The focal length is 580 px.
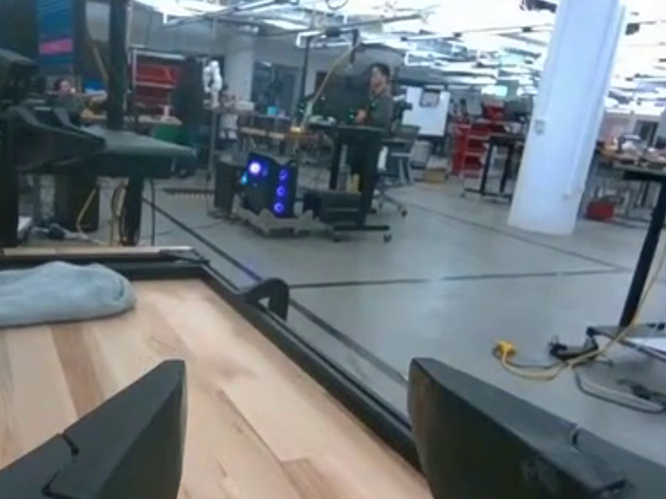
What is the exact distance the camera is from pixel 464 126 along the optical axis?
6.417 m

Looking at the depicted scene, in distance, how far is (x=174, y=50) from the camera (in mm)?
5846

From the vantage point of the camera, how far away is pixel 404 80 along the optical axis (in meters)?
6.316

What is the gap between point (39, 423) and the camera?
1.340 ft

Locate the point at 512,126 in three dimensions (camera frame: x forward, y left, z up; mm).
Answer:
(6469, -1836, 1275)

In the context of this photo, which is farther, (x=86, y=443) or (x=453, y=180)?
(x=453, y=180)

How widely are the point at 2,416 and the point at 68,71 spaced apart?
671 mm

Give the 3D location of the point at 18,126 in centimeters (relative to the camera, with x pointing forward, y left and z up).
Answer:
(53.4, 31.0, 12.2)

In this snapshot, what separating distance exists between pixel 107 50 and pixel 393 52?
490.5 centimetres

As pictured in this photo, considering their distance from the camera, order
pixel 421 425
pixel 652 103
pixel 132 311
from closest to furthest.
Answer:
pixel 421 425 → pixel 132 311 → pixel 652 103

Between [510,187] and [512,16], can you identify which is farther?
[510,187]

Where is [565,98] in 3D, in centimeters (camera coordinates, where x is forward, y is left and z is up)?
(575.4, -209.8, 137.9)

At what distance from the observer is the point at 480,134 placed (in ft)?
21.289

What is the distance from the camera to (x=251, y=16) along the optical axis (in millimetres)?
5911

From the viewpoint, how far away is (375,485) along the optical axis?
0.416 meters

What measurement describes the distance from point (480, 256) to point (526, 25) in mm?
2574

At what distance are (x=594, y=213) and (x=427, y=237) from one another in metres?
2.398

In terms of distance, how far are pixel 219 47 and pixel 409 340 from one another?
4.111m

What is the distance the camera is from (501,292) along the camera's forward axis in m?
4.299

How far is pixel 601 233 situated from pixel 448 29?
2683mm

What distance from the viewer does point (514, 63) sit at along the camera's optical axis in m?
6.331

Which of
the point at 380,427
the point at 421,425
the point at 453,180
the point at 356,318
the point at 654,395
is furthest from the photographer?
the point at 453,180

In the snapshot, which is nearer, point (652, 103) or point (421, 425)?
point (421, 425)
